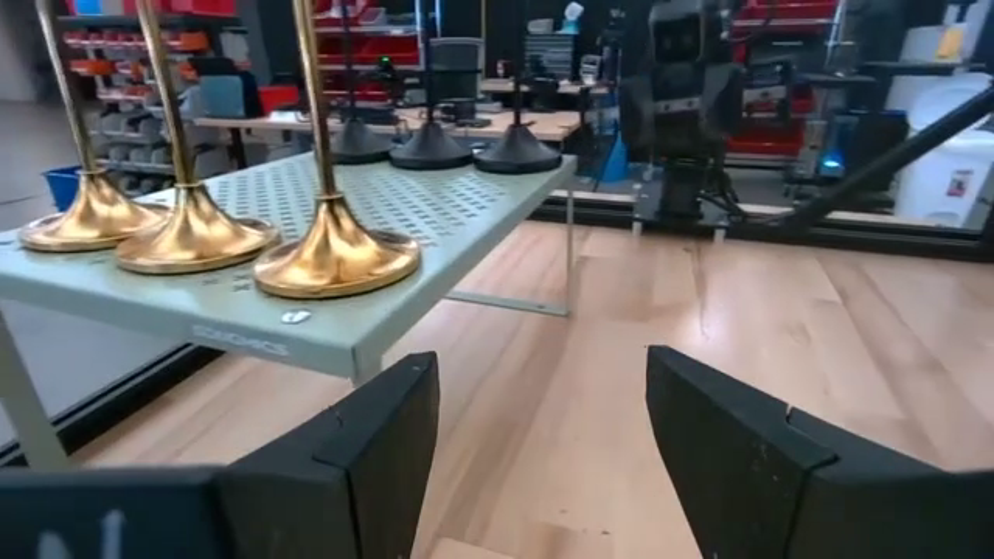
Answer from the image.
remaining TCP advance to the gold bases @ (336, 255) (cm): 8.5
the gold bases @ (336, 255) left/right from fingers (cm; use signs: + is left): 7.3
